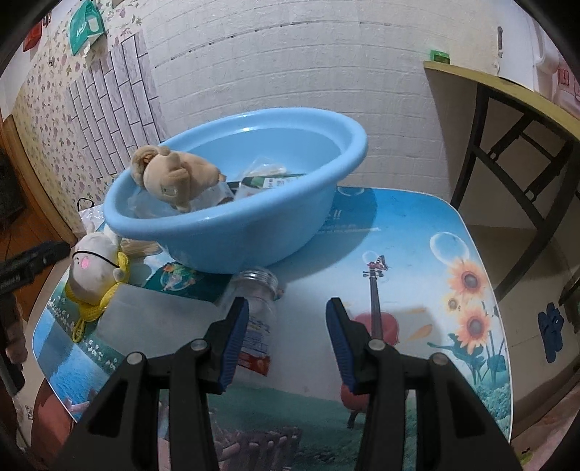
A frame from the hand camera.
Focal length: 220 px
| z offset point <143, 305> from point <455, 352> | 1.2 in. |
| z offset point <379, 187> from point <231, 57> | 11.0 in. |
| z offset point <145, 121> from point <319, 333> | 19.7 in. |
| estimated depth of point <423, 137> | 23.1 in. |
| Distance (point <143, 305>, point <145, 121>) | 33.9 in. |
